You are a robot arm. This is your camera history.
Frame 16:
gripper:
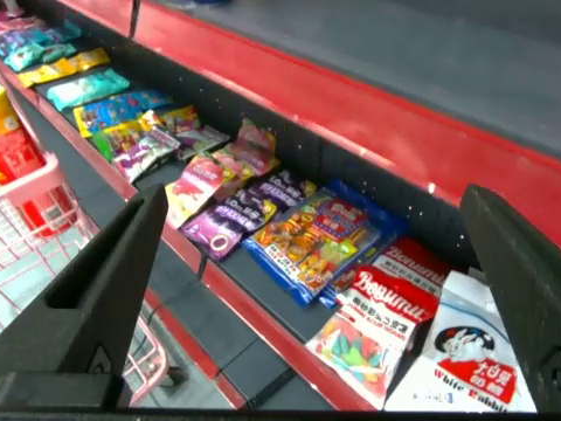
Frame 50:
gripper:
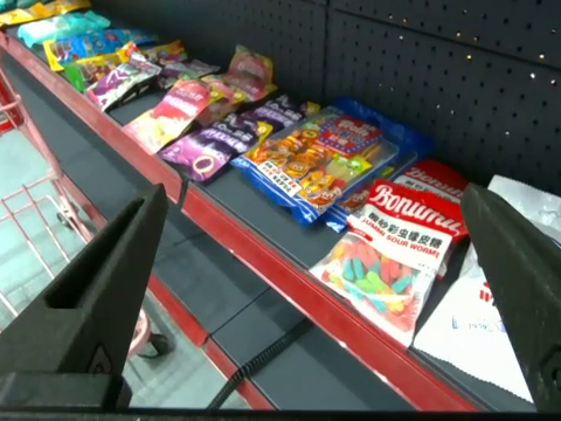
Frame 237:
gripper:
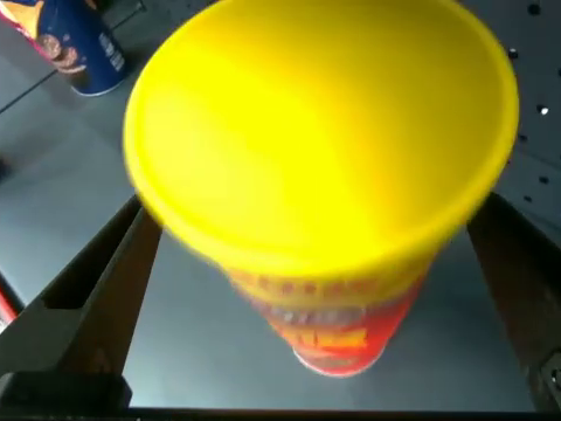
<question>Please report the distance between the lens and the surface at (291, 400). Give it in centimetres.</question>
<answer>23.3 centimeters.</answer>
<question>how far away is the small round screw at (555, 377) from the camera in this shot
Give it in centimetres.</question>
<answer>7.9 centimeters.</answer>
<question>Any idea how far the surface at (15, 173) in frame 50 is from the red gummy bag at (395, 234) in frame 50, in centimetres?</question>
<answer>144.4 centimeters.</answer>
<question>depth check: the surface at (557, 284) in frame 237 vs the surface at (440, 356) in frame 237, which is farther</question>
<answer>The surface at (440, 356) in frame 237.</answer>
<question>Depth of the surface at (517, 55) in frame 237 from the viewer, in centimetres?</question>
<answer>19.7 centimeters.</answer>
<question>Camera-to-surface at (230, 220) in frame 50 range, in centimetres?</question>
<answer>49.8 centimeters.</answer>
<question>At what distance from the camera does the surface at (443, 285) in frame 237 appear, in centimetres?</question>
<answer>25.1 centimeters.</answer>
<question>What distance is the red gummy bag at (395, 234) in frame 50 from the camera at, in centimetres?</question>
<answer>41.0 centimeters.</answer>
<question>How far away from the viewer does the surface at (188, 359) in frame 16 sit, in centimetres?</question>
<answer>102.8 centimeters.</answer>
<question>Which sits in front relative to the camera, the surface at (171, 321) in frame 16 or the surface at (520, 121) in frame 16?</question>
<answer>The surface at (520, 121) in frame 16.</answer>
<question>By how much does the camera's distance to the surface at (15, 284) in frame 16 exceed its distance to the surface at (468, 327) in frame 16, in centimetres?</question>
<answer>72.9 centimeters.</answer>
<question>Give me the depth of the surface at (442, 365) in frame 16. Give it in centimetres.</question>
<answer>48.5 centimeters.</answer>
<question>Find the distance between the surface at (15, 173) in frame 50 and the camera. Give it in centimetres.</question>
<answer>137.3 centimeters.</answer>
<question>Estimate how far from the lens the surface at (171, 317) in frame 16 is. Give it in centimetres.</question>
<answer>102.5 centimeters.</answer>
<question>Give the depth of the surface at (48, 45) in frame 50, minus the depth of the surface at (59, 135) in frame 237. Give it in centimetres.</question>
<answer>47.7 centimeters.</answer>
